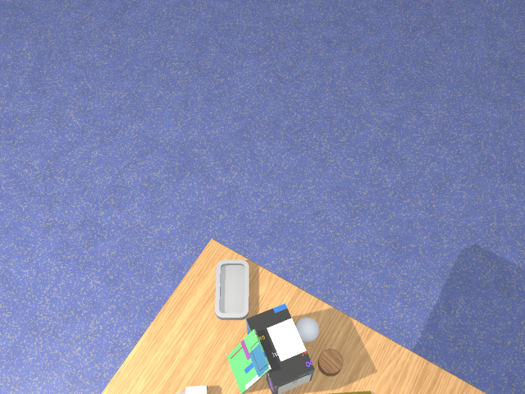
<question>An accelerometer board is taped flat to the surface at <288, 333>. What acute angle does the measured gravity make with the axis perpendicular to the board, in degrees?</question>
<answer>Approx. 0 degrees</answer>
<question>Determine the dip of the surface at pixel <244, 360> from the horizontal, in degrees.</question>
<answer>Approx. 62 degrees</answer>
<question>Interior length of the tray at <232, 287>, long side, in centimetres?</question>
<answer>Approx. 9cm</answer>
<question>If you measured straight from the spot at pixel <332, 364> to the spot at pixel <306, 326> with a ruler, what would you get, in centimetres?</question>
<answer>Approx. 8cm</answer>
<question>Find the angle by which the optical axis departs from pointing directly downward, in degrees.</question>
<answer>Approx. 29 degrees</answer>
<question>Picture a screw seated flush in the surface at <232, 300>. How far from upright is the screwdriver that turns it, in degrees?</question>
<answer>Approx. 0 degrees</answer>
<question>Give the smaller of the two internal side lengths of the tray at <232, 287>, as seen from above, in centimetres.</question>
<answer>Approx. 4cm</answer>
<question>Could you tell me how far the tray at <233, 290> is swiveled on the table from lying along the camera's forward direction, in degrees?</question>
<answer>Approx. 0 degrees</answer>
